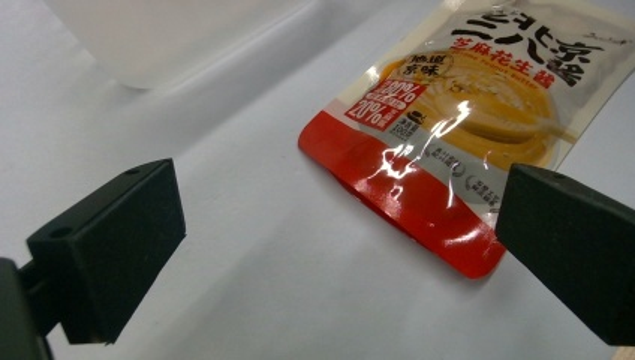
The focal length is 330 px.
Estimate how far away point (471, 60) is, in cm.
14.2
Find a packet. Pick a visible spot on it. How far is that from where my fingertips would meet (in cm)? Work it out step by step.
Where the fingertips would meet: pixel (346, 185), depth ≈ 11.2 cm
Packet: pixel (481, 98), depth ≈ 13.1 cm
Ahead = object depth - fingertip depth = 13.1 - 11.2 = 1.9 cm
Right of the fingertips ≈ 5.7 cm
Down from the fingertips ≈ -3.5 cm
Total distance = √(ahead² + right² + down²) = √(1.9² + 5.7² + (-3.5)²) = 7.0 cm
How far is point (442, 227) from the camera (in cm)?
11.5
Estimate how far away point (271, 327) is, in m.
0.113
